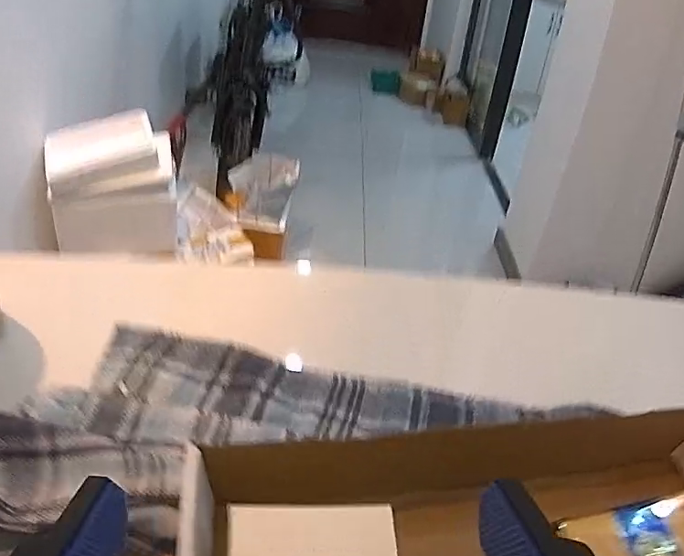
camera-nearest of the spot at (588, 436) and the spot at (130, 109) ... The spot at (588, 436)
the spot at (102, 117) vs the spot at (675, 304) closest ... The spot at (675, 304)
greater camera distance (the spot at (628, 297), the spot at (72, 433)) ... The spot at (628, 297)
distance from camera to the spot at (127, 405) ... 9.6 inches
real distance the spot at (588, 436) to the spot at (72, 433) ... 8.6 inches
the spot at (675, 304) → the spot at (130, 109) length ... 68.5 inches
